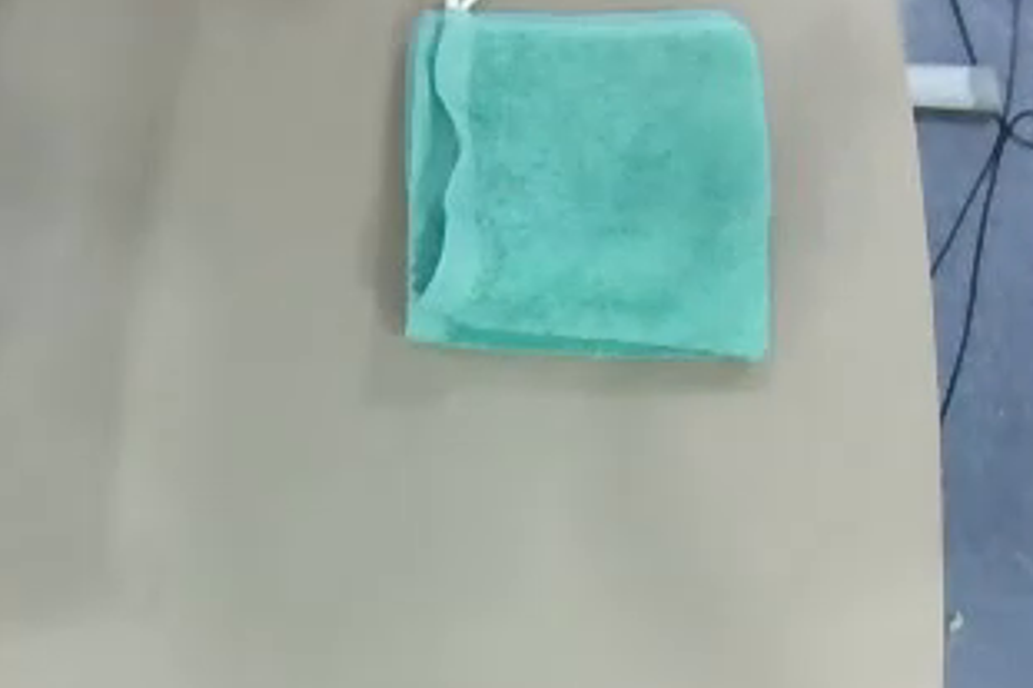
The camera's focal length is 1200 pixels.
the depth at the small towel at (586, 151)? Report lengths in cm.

Approx. 55.9 cm

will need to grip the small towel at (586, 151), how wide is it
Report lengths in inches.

Approx. 6.8 in

